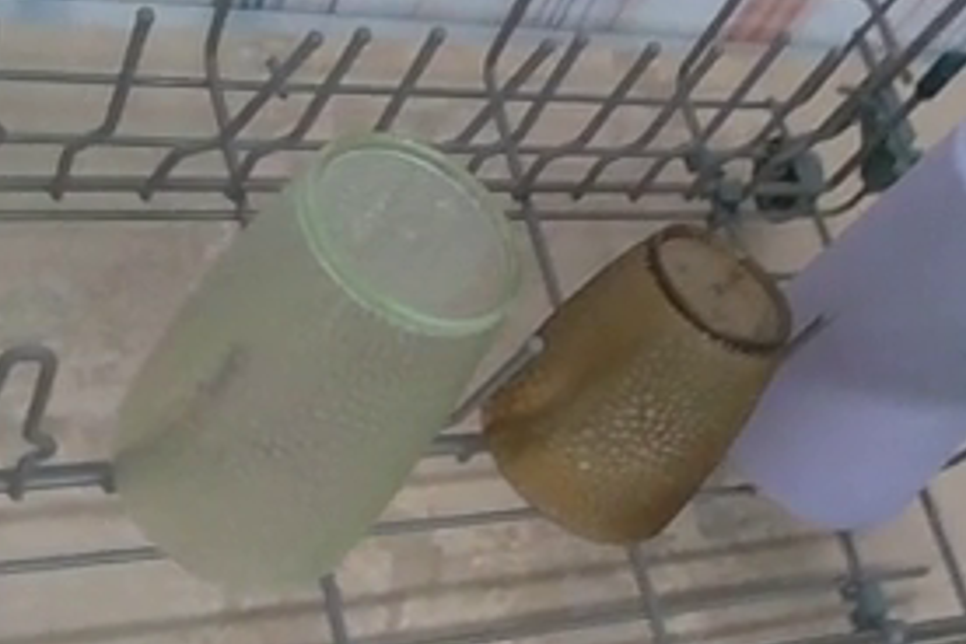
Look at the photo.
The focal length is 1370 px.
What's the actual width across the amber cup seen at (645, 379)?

65 mm

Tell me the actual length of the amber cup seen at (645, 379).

95 mm

